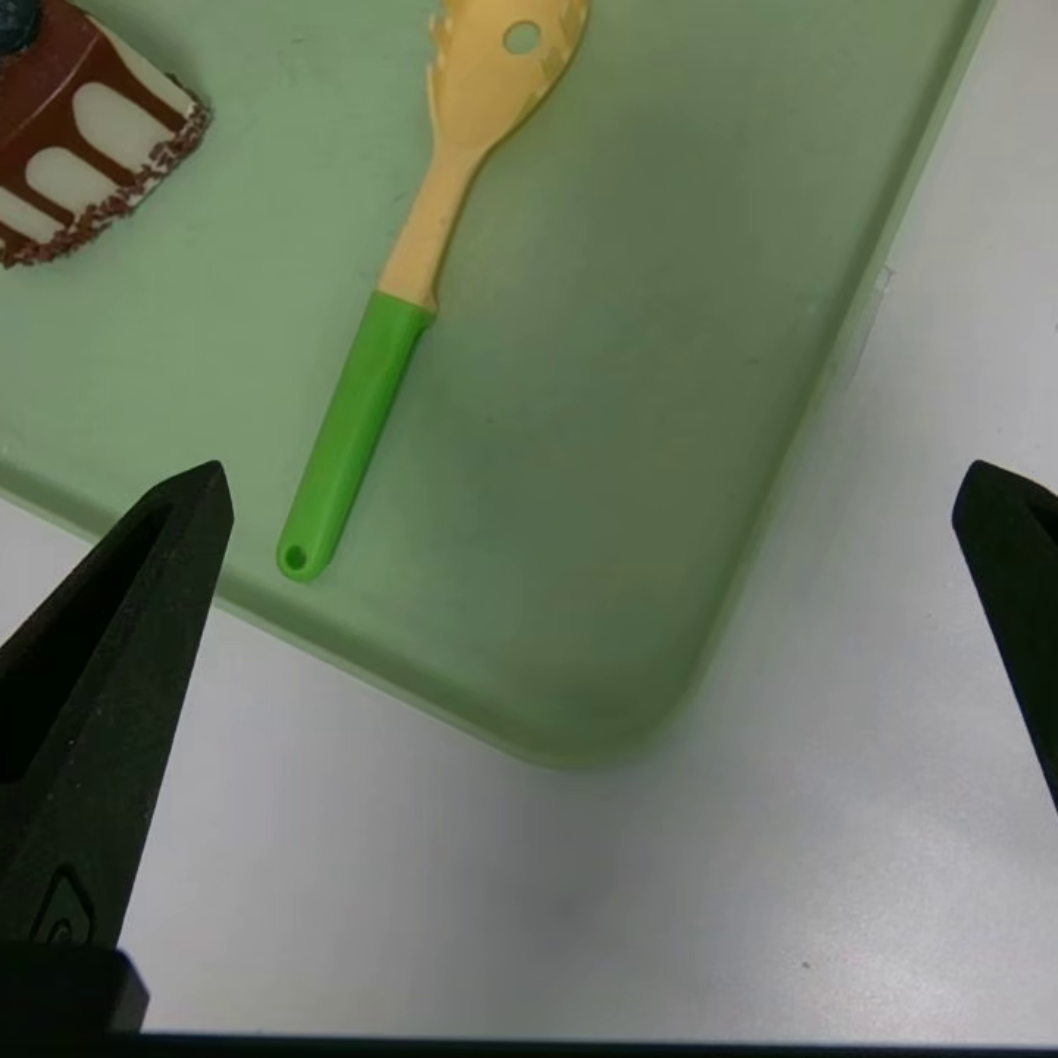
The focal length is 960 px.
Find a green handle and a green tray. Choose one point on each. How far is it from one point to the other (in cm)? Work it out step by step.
Green handle: at (398, 321), depth ~ 24.0 cm
Green tray: at (685, 207), depth ~ 23.6 cm
Offset across the image ~ 7.6 cm
Depth offset = 24.0 - 23.6 = 0.4 cm
Straight-line distance = sqrt(offset across the image**2 + depth offset**2) = sqrt(7.6**2 + 0.4**2) = 7.6 cm
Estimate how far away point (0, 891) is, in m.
0.065
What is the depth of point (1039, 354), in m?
0.215
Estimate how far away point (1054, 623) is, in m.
0.096
